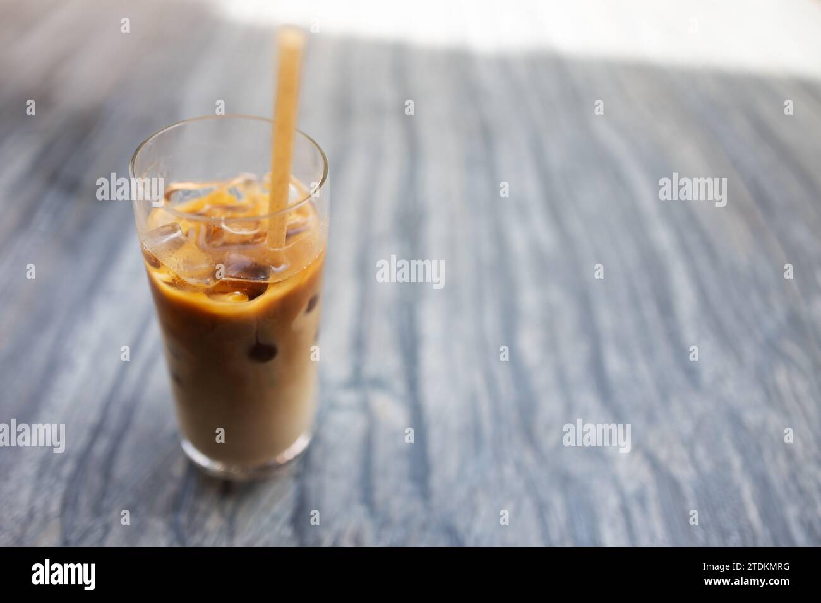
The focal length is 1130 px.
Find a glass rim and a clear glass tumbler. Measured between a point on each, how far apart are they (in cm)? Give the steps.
Glass rim: at (225, 117), depth ≈ 47.1 cm
Clear glass tumbler: at (235, 287), depth ≈ 45.0 cm
Difference across the image ≈ 7.2 cm
Depth difference = 47.1 − 45.0 = 2.1 cm
Total distance = √(difference across the image² + depth difference²) = √(7.2² + 2.1²) = 7.5 cm
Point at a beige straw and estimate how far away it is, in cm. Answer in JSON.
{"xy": [284, 128], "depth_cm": 41.1}
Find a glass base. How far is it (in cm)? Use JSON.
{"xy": [245, 469], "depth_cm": 51.6}
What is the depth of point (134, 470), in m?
0.509
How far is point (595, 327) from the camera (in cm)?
58.9
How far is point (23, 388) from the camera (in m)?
0.529
